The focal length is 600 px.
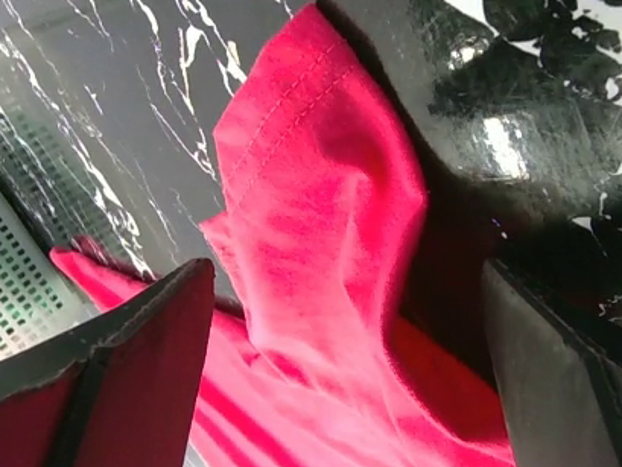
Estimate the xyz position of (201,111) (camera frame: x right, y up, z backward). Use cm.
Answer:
(-3.9, 4.4, -21.6)

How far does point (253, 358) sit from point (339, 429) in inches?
2.20

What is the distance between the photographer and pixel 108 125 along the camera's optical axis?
0.298 meters

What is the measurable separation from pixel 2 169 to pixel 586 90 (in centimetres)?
61.7

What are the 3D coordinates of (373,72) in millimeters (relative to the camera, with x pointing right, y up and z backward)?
(15, 38, -138)

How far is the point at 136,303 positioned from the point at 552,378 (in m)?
0.077

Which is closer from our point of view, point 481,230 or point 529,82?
point 529,82

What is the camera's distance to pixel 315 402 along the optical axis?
0.299 metres

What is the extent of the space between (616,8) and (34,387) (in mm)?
99

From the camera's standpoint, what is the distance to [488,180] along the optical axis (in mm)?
131

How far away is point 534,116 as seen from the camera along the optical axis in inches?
4.42

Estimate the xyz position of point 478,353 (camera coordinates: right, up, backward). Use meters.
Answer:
(0.049, -0.035, -0.175)

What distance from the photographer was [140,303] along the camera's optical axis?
0.384 feet

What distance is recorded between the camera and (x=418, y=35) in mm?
122

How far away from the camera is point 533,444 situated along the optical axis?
11.0 centimetres

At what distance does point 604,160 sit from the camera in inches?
4.20

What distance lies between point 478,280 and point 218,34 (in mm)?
105

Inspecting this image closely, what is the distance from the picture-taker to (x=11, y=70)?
373 millimetres

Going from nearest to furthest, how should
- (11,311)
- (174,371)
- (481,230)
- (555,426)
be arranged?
(555,426), (174,371), (481,230), (11,311)

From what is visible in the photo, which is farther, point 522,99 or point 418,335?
point 418,335

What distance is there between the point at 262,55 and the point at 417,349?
0.092m

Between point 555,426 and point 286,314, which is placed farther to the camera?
point 286,314

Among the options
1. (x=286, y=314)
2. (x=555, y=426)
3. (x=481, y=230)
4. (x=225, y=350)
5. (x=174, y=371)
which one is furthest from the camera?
(x=225, y=350)
